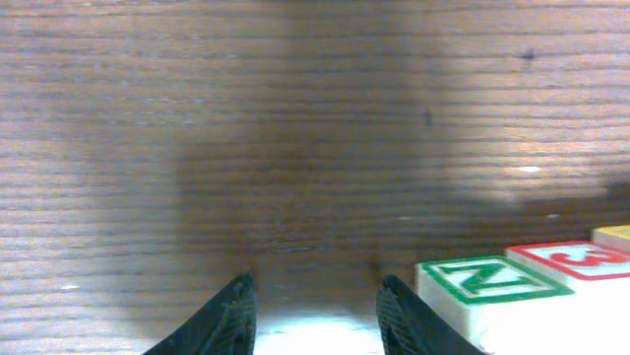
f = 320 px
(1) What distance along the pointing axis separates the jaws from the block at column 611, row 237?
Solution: I'd say 0.012 m.
